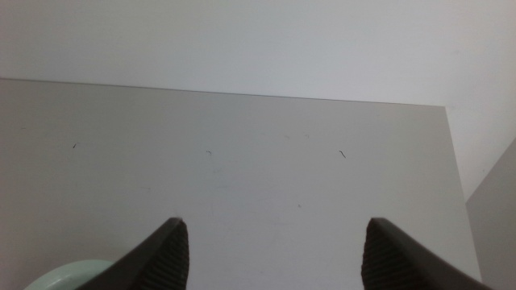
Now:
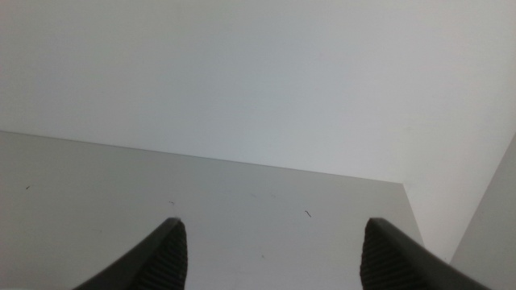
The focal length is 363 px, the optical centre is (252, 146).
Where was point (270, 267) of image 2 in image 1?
[311, 216]
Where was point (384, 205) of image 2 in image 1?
[425, 132]
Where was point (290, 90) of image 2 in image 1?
[320, 21]
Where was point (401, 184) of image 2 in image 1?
[443, 108]
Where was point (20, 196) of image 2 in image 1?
[70, 161]
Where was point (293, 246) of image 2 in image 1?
[331, 191]
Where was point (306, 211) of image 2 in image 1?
[343, 149]
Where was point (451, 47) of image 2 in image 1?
out of view
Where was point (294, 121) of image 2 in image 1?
[326, 52]
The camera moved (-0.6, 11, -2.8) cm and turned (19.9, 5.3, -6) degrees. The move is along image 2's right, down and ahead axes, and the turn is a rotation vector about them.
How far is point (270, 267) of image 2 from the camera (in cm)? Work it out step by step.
Match in image 1: (311, 216)
Lens distortion: small
Corrected for the turn = (311, 216) rotated by (-19.9, -5.3, 6) degrees = (267, 366)
Disparity in y = 366 − 267 = 99 px
Pixels from centre = 366 − 146 = 220 px
Depth = (focal length × move down − pixels from centre × move ahead) ÷ disparity = (363 × 11 − 220 × (-2.8)) ÷ 99 = (3993 − (-616)) ÷ 99 = 4609 ÷ 99 = 46.6 cm
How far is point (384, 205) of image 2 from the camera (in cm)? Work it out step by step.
Match in image 1: (425, 132)
Lens distortion: small
Corrected for the turn = (425, 132) rotated by (-19.9, -5.3, 6) degrees = (387, 277)
Disparity in y = 277 − 205 = 72 px
Pixels from centre = 277 − 146 = 131 px
Depth = (focal length × move down − pixels from centre × move ahead) ÷ disparity = (363 × 11 − 131 × (-2.8)) ÷ 72 = (3993 − (-366.8)) ÷ 72 = 4359.8 ÷ 72 = 60.6 cm
